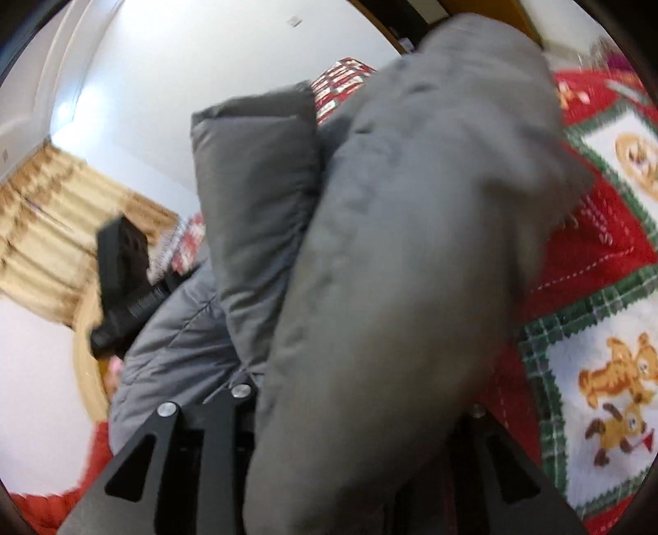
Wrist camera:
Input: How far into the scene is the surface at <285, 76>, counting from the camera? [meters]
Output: 1.483
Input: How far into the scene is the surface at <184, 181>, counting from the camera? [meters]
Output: 2.205
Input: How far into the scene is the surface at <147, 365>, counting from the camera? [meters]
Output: 0.099
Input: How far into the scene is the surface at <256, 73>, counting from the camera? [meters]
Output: 1.439
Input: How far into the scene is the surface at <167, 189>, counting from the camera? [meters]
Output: 2.090
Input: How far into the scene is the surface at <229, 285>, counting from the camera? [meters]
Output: 0.089
